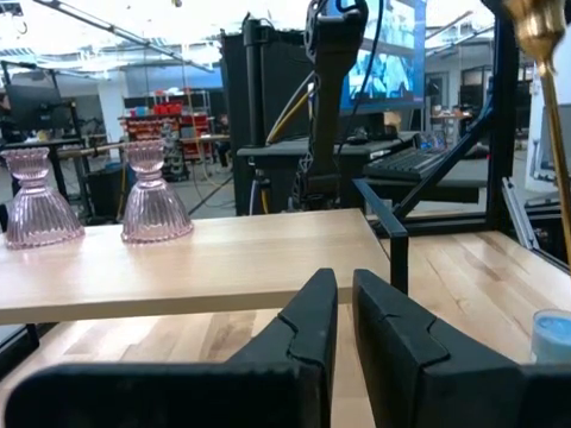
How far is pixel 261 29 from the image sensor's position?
1228 millimetres

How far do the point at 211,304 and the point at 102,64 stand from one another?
4.683m

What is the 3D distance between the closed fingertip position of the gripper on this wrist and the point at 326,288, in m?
0.019

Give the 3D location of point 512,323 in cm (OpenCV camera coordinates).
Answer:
(30.1, 14.6, 48.9)

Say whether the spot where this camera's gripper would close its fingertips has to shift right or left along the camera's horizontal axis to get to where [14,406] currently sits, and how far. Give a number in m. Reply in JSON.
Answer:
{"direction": "left", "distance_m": 0.043}

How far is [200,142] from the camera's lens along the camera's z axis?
4378 mm

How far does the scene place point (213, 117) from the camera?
14.299 feet

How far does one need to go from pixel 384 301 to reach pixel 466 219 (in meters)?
0.841

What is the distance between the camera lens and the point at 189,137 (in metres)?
4.386

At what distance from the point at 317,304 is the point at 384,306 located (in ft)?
0.047

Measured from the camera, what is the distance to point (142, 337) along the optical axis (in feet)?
1.730

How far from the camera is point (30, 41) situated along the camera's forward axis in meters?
4.077

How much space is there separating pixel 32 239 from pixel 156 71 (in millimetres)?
4318

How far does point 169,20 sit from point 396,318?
4620 millimetres

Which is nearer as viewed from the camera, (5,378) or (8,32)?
(5,378)

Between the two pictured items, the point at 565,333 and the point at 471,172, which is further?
the point at 471,172

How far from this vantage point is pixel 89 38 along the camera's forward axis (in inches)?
161.11

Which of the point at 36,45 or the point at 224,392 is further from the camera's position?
the point at 36,45

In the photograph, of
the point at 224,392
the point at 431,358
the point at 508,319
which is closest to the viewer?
the point at 224,392

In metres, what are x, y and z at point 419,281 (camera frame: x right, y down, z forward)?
(0.222, 0.111, 0.625)

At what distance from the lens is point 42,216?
397mm

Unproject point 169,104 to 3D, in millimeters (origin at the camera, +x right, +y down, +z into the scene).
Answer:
(-1254, -1196, 4276)

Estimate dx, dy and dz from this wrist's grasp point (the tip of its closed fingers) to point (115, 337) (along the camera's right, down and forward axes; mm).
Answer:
(-246, 147, 425)

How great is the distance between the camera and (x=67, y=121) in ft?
12.701

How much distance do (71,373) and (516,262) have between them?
750 mm

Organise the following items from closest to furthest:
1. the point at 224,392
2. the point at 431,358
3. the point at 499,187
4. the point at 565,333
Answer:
1. the point at 224,392
2. the point at 431,358
3. the point at 565,333
4. the point at 499,187

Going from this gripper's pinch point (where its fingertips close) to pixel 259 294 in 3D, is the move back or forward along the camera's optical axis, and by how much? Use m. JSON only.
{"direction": "forward", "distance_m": 0.147}
